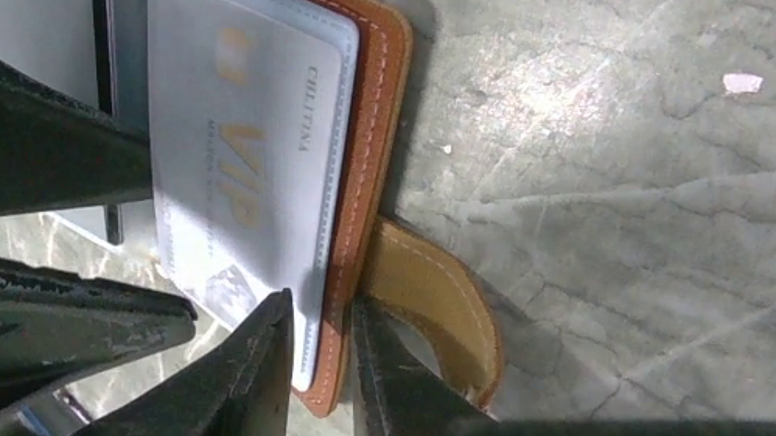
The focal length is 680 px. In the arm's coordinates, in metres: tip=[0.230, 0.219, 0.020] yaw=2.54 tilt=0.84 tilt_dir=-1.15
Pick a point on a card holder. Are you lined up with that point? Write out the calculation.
Card holder: at (384, 265)
Where the gripper would land if it went straight down: (319, 309)
Gap right in the image ≈ 0.013 m
Gap up in the image ≈ 0.014 m
Image right, in the arm's axes = (cos(yaw), sin(yaw)) = (cos(2.54), sin(2.54)) = (-0.824, 0.566)
Image up, in the arm's axes = (-sin(yaw), cos(yaw)) = (-0.566, -0.824)
Move = gap right × image right + gap up × image up = 0.013 × (-0.824, 0.566) + 0.014 × (-0.566, -0.824) = (-0.019, -0.004) m
Goal = tip + move = (0.230, 0.219) + (-0.019, -0.004) = (0.211, 0.215) m
Distance to move = √((-0.019)² + (-0.004)²) = 0.019 m
Lined up (within 0.02 m)? 0.019 < 0.02, so yes
